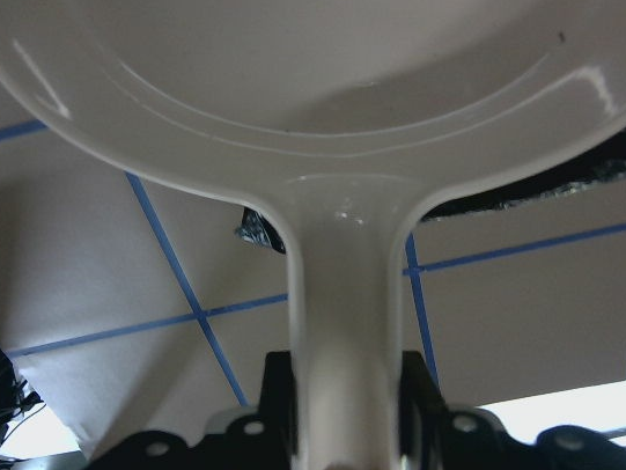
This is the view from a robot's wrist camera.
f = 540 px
Q: Tell me: pixel (22, 342) or pixel (166, 90), which is nearer the camera? Tell me briefly.
A: Looking at pixel (22, 342) and pixel (166, 90), the camera sits closer to pixel (166, 90).
Q: What's the depth of pixel (397, 129) in this frame? Roughly is fine. Tell me briefly.
A: The range from the camera to pixel (397, 129) is 193 mm.
Q: How do pixel (621, 255) and pixel (527, 100) compare, which is closer to the camera? Tell me briefly.
A: Depth-wise, of pixel (621, 255) and pixel (527, 100), the nearer is pixel (527, 100).
Q: In this picture, how far from the camera is pixel (267, 309)? Roughly is fine. Tell me briefly.
A: The z-distance from the camera to pixel (267, 309) is 597 mm.
Q: At what distance from the camera does pixel (569, 167) appear? Roughly is fine. Tell me briefly.
A: Looking through the camera, pixel (569, 167) is about 208 mm away.
Q: how far is it pixel (22, 342) to pixel (397, 129)
Roughly is fine. Tell me briefly.
A: Pixel (22, 342) and pixel (397, 129) are 575 mm apart.
